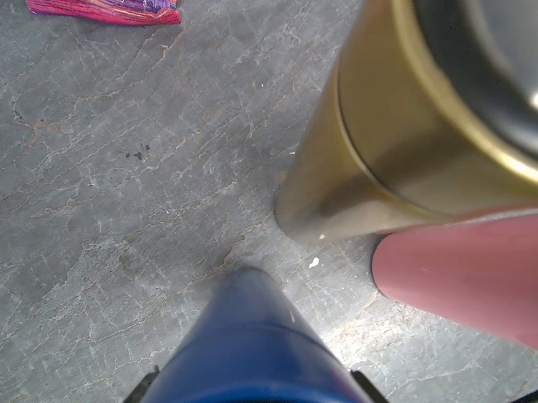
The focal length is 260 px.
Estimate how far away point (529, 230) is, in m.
0.12
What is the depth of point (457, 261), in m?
0.15
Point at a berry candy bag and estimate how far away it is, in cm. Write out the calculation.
Location: (127, 13)
Edges: (31, 10), (177, 10)
Span in the image = 177 − 31 = 146 px
True span ≈ 13.3 cm
Distance from the camera = focal length × true span ÷ span in the image = 260 × 13.3 ÷ 146 = 23.7 cm
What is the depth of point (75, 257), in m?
0.26
